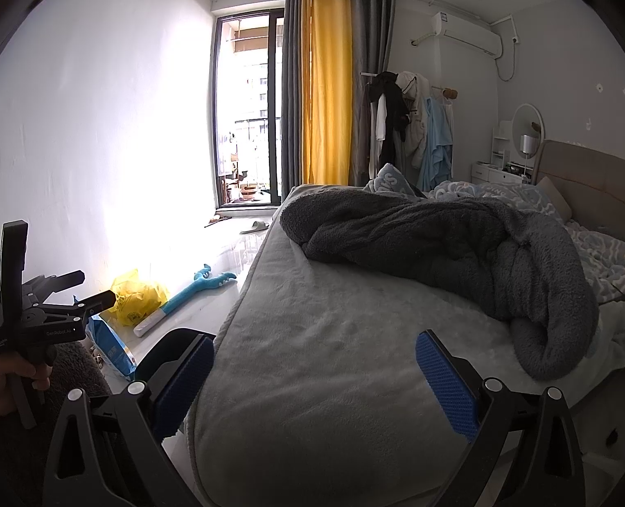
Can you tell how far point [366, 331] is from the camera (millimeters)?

354 millimeters

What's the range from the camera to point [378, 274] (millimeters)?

539 millimeters

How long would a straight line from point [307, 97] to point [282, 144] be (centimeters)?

47.9 centimeters

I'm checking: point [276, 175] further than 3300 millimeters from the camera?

no

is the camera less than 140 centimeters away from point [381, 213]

yes

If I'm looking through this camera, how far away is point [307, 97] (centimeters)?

184.8 centimeters

